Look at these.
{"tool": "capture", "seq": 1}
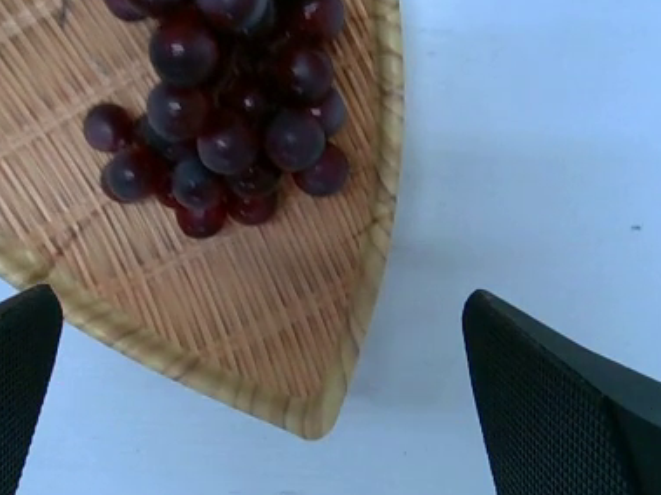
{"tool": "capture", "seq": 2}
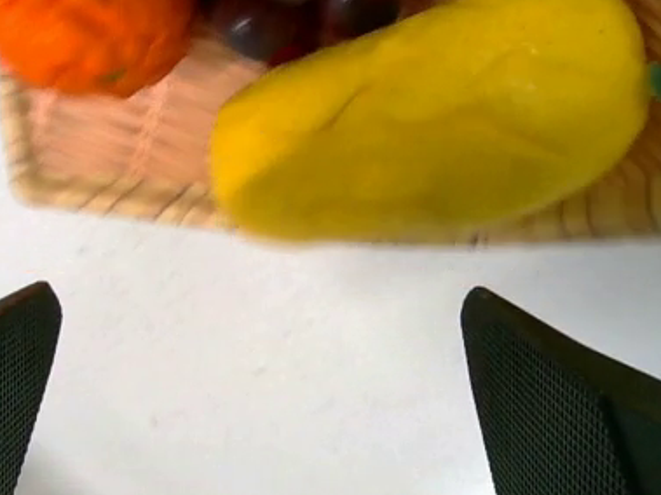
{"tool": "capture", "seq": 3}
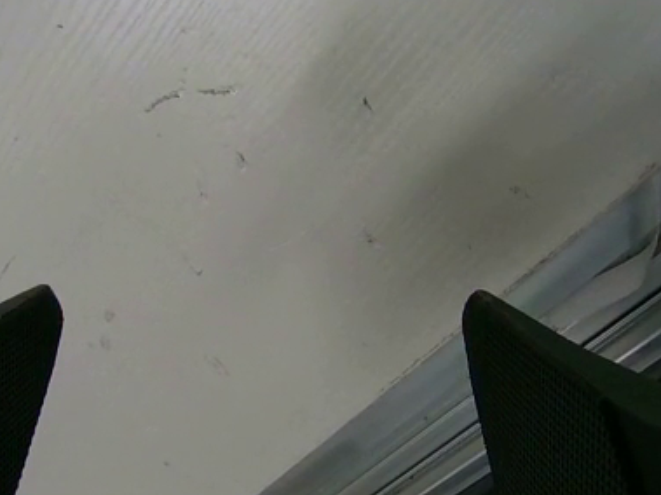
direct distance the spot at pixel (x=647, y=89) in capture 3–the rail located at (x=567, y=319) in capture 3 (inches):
3.4
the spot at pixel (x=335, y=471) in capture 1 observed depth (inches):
13.5
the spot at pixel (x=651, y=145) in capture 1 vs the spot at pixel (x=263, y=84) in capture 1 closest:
spot at pixel (x=263, y=84) in capture 1
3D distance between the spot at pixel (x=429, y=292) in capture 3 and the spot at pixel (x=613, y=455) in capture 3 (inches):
6.8
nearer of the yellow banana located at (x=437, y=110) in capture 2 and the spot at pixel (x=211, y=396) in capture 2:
yellow banana located at (x=437, y=110) in capture 2
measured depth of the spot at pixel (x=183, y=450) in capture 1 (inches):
13.3
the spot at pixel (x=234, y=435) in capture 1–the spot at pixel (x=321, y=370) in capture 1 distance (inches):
3.7
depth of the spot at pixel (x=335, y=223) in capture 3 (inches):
10.0
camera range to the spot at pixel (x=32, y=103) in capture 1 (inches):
10.4
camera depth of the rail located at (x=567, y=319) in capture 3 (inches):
10.1
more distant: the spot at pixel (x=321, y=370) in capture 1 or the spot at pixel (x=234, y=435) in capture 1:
spot at pixel (x=234, y=435) in capture 1
